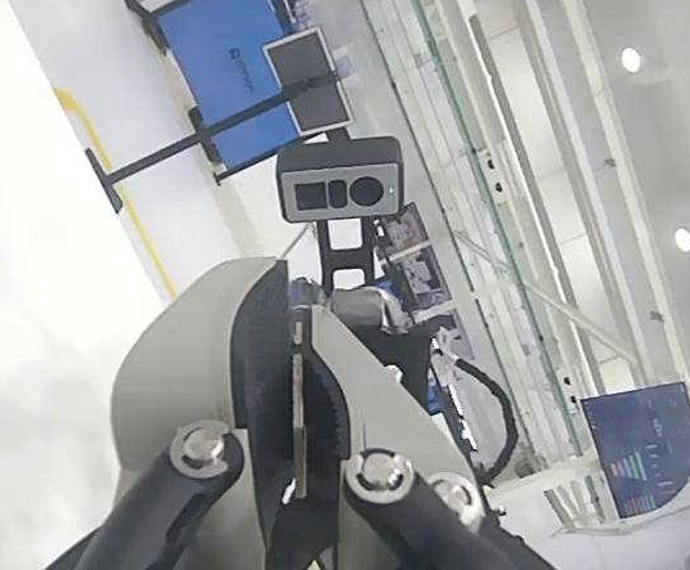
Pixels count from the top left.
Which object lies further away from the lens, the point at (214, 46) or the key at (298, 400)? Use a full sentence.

Of the point at (214, 46) and the key at (298, 400), the one sitting further away is the point at (214, 46).

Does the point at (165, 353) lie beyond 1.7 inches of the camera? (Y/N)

Y.

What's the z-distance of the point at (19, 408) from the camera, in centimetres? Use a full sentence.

The z-distance from the camera to the point at (19, 408) is 40 centimetres.

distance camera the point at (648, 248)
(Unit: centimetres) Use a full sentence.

From the viewpoint of this photo, the point at (648, 248) is 554 centimetres away.

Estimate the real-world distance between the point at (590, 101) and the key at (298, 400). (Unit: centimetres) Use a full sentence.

The key at (298, 400) lies at a distance from the point at (590, 101) of about 585 centimetres.

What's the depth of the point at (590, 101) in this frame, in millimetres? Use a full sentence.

From the viewpoint of this photo, the point at (590, 101) is 5363 millimetres away.

